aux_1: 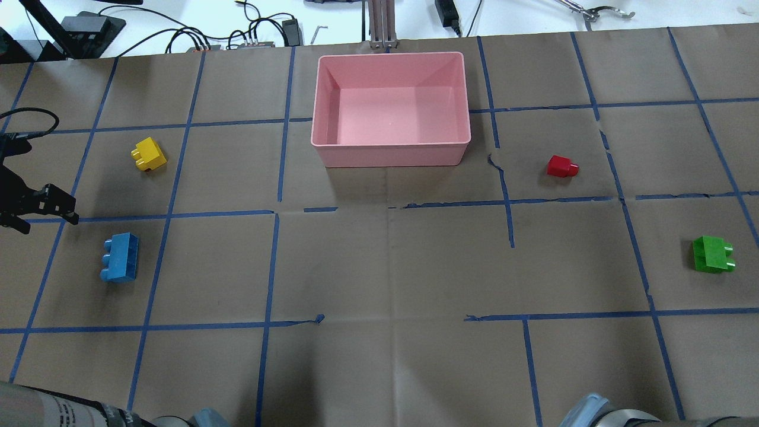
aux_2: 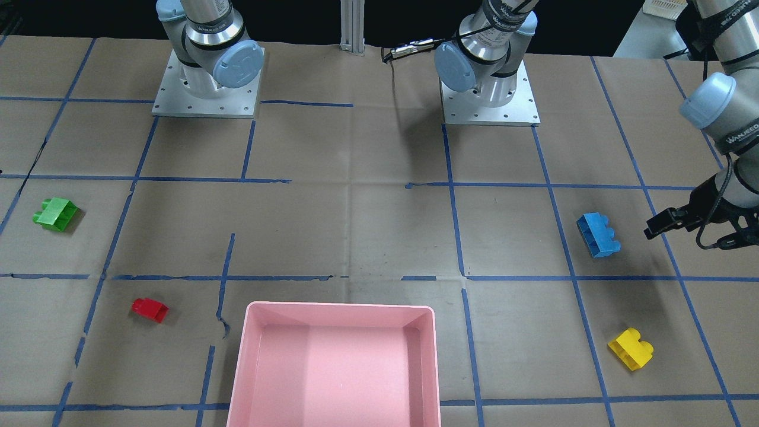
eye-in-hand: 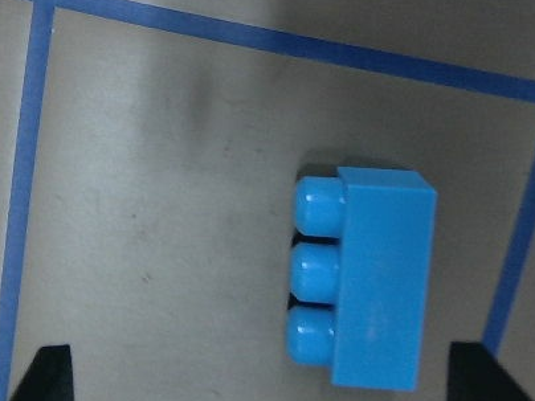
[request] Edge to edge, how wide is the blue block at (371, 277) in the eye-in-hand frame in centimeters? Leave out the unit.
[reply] 5.8
